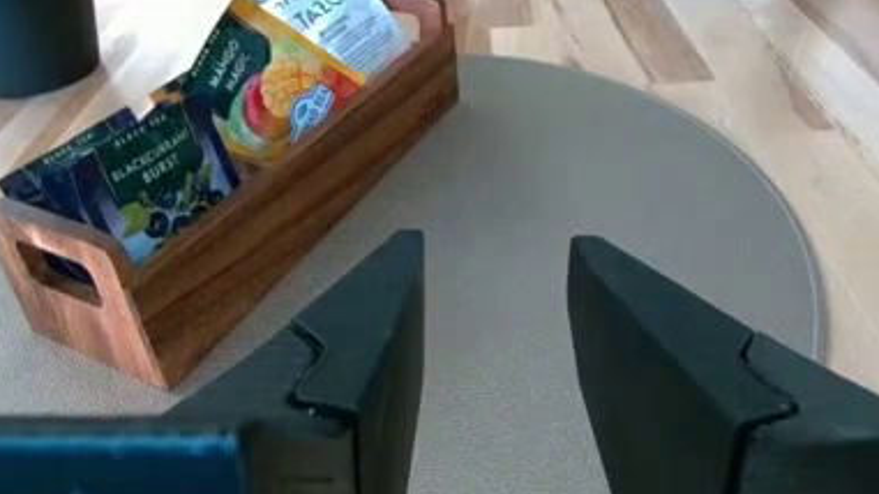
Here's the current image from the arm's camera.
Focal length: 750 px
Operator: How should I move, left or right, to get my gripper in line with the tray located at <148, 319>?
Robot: Left.
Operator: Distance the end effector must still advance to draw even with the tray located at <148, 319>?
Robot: 13.2 centimetres.
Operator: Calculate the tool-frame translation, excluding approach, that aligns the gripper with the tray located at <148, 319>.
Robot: Left: 11.6 centimetres, down: 9.5 centimetres.
